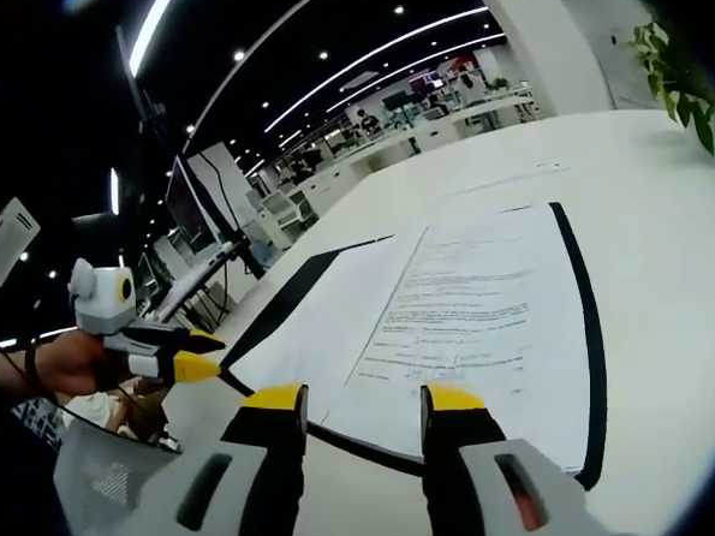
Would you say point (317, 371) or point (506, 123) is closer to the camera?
point (317, 371)

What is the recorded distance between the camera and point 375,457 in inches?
5.52

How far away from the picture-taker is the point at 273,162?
5.186 meters

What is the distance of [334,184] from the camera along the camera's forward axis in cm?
268.4

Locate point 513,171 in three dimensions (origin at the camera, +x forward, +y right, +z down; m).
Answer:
(0.402, 0.302, -0.192)

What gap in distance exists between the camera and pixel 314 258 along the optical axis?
0.541 m

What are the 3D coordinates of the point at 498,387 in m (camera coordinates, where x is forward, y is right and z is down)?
(0.129, 0.089, 0.074)

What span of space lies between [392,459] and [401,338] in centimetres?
10.6

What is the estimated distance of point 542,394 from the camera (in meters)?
0.107

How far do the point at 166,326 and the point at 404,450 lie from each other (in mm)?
299

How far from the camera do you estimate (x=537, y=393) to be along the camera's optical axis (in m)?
0.110

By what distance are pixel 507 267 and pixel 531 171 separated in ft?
0.959

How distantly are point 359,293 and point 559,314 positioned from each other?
0.757 feet

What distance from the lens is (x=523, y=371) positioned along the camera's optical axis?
12.7cm

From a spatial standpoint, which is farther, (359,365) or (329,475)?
(359,365)

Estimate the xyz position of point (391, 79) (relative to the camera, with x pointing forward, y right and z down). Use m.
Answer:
(4.935, 0.806, -4.611)

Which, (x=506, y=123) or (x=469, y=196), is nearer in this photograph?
(x=469, y=196)

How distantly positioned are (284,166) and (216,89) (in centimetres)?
271.6

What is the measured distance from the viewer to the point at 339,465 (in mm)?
145

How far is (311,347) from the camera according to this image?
27.5cm

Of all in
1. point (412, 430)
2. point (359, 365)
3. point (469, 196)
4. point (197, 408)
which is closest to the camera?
point (412, 430)

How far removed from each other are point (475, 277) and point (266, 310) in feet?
1.219

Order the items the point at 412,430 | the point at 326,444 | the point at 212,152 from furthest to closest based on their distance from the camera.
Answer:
the point at 212,152 → the point at 326,444 → the point at 412,430
